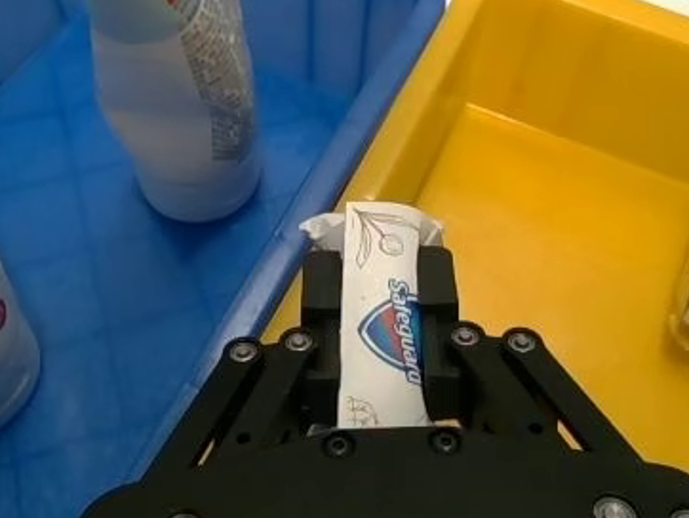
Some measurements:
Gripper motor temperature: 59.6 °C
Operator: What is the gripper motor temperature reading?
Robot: The gripper motor temperature reads 59.6 °C.
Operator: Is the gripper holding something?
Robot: Yes, it is holding something between its jaws.
Operator: Could you estimate how far the white packet seen at [375, 239] is from the camera?
Robot: 6.8 inches
Operator: Which of the point seen at [174, 29] and the small yellow plastic bin seen at [630, 29] is the camera farther from?
Robot: The small yellow plastic bin
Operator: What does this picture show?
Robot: A black gripper holds a white Safeguard packet near the edges of a blue bin with white containers in it and a yellow bin.
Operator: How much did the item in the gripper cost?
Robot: Can't tell from the photo.
